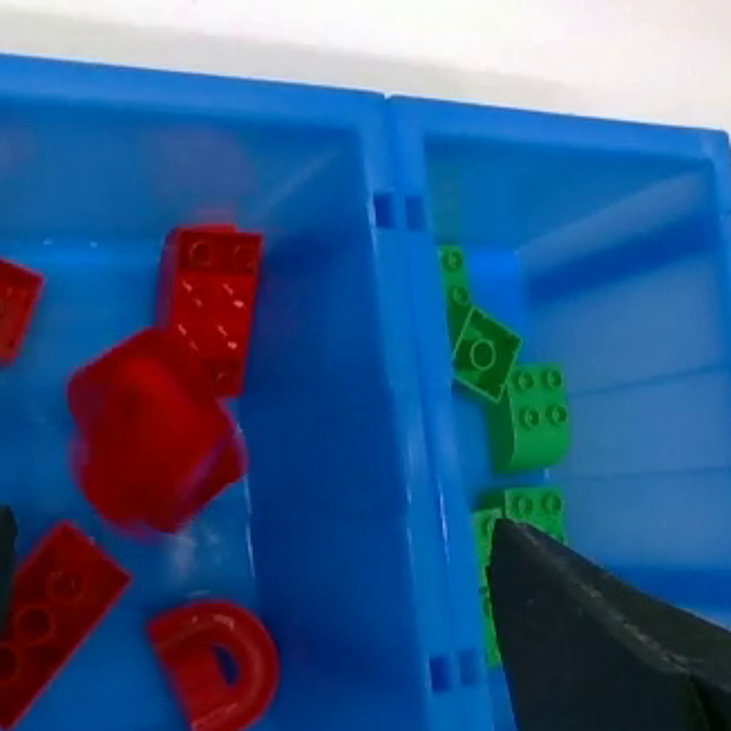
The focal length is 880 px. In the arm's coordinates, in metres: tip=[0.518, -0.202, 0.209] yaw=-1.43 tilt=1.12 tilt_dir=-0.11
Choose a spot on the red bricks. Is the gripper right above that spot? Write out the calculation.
Red bricks: at (153, 434)
Spot straight below the gripper: (52, 562)
Gap right in the picture ≈ 0.022 m
Gap up in the picture ≈ 0.038 m
Picture right, in the arm's axes = (cos(yaw), sin(yaw)) = (cos(-1.43), sin(-1.43)) = (0.140, -0.990)
Picture up, in the arm's axes = (-sin(yaw), cos(yaw)) = (0.990, 0.140)
Move = gap right × picture right + gap up × picture up = 0.022 × (0.140, -0.990) + 0.038 × (0.990, 0.140) = (0.041, -0.016) m
Target = tip + move = (0.518, -0.202) + (0.041, -0.016) = (0.559, -0.218) m
Distance to move = √(0.041² + (-0.016)²) = 0.044 m
Lined up (within 0.02 m)? 0.044 ≥ 0.02, so no
